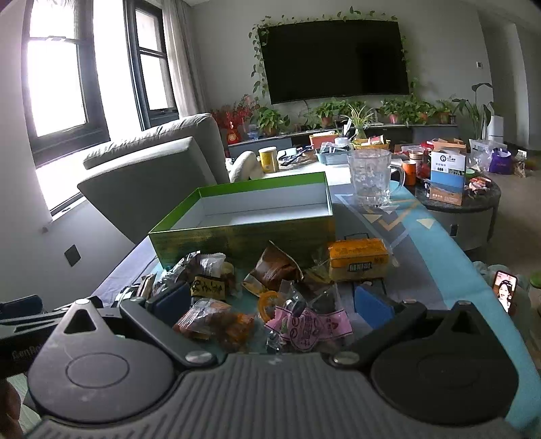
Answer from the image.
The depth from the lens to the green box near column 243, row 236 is 32.7 cm.
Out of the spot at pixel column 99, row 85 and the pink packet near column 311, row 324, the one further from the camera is the spot at pixel column 99, row 85.
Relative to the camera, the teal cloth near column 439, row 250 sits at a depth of 29.6 cm.
